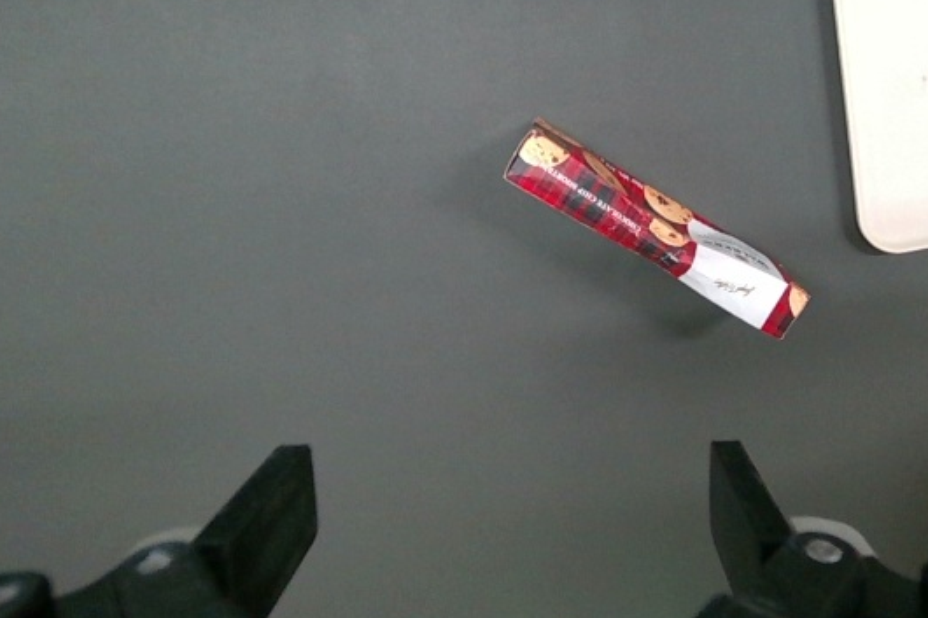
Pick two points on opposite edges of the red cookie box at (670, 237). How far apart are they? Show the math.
Physical size ≈ 23.6 cm
Edge pixels: (518, 146), (799, 315)
Size in pixels = √((799 − 518)² + (315 − 146)²) = 328 px
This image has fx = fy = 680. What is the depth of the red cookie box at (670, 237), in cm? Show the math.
Depth = focal length × physical size / size in pixels = 680 × 23.6 / 328 = 48.9 cm
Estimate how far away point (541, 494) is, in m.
0.607
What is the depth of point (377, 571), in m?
0.622
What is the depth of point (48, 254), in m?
0.566
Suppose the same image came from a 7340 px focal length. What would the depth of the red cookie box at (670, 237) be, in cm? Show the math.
Depth = focal length × physical size / size in pixels = 7340 × 23.6 / 328 = 528.1 cm
